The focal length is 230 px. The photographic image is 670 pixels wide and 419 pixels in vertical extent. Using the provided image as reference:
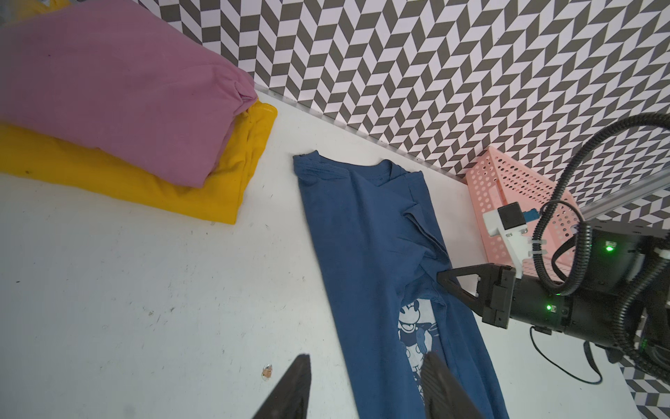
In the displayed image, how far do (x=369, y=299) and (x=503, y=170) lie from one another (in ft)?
1.568

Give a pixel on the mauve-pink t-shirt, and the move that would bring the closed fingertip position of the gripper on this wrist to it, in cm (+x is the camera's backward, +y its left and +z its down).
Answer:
[109, 90], offset (-12.3, 22.4, -16.4)

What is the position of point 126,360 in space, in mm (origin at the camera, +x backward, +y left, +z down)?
(-197, 189, 110)

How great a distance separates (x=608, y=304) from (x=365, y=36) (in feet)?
1.431

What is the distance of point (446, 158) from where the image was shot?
0.551 m

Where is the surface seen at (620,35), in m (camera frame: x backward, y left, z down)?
(-0.347, -0.402, -0.261)

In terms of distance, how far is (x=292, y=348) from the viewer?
0.846ft

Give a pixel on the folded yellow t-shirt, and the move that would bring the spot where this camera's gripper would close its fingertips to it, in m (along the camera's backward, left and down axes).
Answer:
[145, 185], offset (-0.142, 0.207, -0.084)

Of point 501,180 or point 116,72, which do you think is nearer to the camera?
point 116,72

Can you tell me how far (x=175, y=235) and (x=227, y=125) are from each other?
0.132 meters

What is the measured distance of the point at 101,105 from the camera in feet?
0.690

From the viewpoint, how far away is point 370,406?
0.860 feet

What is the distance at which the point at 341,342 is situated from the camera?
0.924 feet

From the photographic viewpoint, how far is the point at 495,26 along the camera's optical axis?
34.3cm

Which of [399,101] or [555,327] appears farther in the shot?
[399,101]

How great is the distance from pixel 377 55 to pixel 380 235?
0.272 m

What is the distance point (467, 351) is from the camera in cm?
34.8

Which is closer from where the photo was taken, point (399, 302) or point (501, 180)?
point (399, 302)

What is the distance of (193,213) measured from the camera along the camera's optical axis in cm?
26.2

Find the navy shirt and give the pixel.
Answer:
(370,236)
